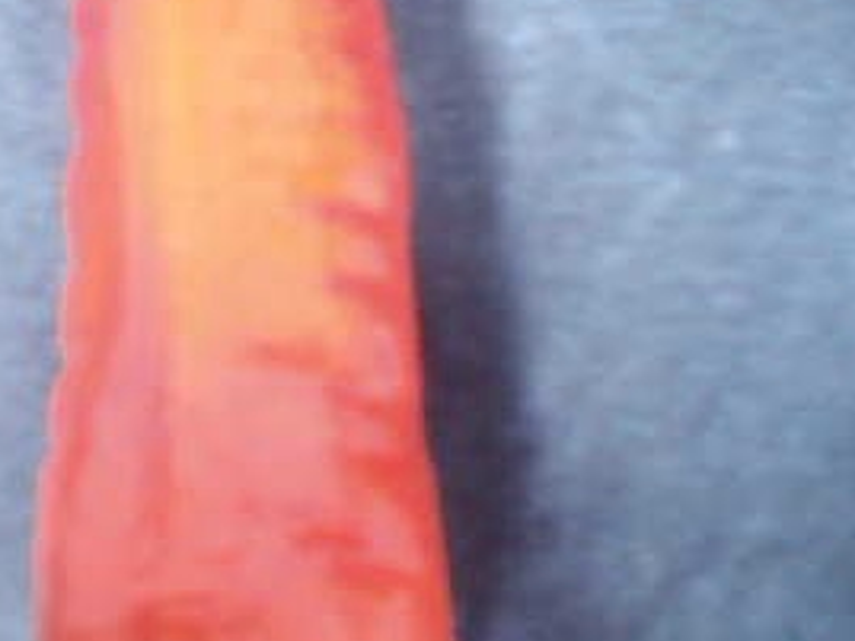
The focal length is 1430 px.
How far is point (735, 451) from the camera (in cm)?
13.3
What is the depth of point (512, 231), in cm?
13.7
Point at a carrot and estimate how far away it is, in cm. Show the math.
Pixel: (240, 550)
Edges: (39, 487), (435, 487)
Size in pixels = 435 - 39 = 396 px
Physical size ≈ 3.1 cm
Depth = focal length × physical size / size in pixels = 1430 × 3.1 / 396 = 11.2 cm
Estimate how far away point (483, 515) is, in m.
0.137
